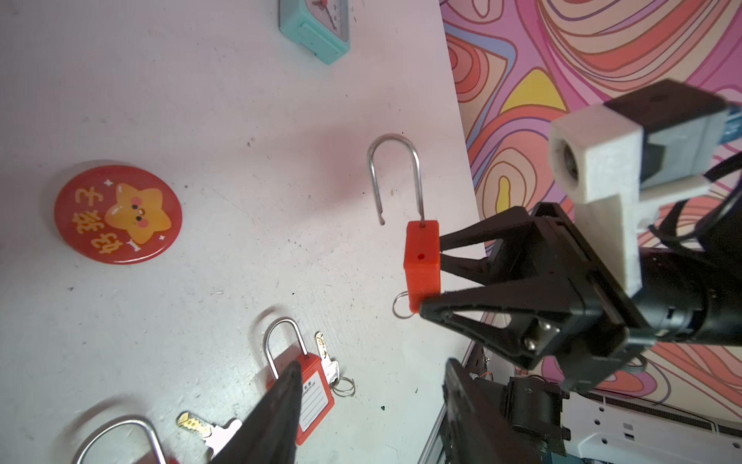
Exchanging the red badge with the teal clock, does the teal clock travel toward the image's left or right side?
left
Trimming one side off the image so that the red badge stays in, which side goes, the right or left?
right
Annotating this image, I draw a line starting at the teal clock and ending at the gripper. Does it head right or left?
right
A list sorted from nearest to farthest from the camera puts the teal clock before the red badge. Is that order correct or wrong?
wrong
